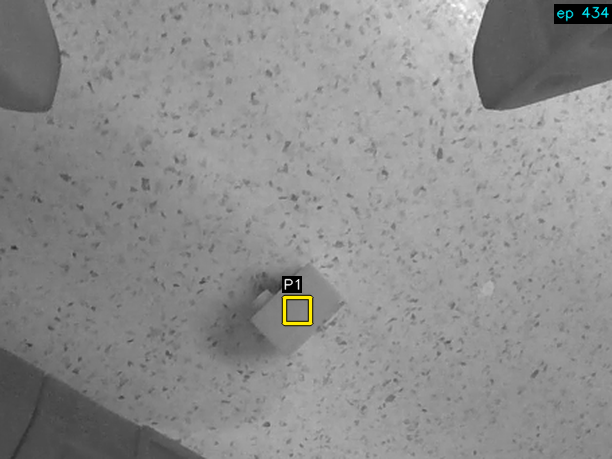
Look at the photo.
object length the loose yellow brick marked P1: 0.033 m.
